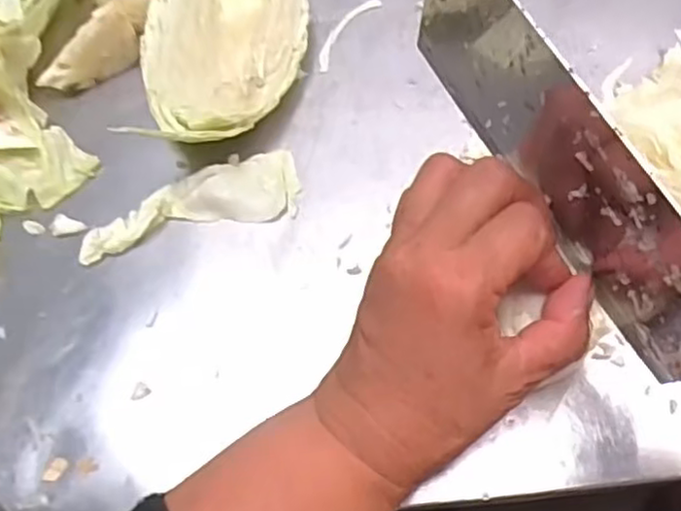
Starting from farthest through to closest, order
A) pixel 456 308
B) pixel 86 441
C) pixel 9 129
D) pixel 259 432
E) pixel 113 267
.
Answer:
pixel 9 129
pixel 113 267
pixel 86 441
pixel 259 432
pixel 456 308

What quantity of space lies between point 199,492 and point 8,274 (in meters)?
0.17

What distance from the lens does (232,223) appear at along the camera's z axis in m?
0.37

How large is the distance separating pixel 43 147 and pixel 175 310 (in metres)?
0.13

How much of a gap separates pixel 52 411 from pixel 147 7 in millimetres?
239

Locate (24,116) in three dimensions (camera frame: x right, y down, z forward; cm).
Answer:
(-17.2, -7.6, 40.5)

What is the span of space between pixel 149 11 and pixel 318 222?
0.17 meters

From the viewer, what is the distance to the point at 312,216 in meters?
0.37

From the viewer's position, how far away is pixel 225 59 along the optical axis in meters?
0.35

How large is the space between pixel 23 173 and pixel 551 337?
0.934 feet

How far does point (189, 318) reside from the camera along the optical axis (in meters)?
0.34

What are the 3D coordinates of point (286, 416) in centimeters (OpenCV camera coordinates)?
(-2.2, 6.6, 28.7)

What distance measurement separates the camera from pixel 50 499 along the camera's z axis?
30.8 cm

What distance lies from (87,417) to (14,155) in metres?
0.16

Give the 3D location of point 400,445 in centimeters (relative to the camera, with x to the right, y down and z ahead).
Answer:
(2.2, 7.0, 25.7)

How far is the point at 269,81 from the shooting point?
0.38 m

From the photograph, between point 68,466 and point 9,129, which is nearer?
point 68,466

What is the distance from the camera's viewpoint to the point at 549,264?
26.8 cm

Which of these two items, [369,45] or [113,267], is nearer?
[113,267]

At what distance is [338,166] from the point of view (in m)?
0.38

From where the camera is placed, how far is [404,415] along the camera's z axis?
0.835ft

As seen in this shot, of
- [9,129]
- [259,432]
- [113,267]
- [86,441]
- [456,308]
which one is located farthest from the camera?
[9,129]
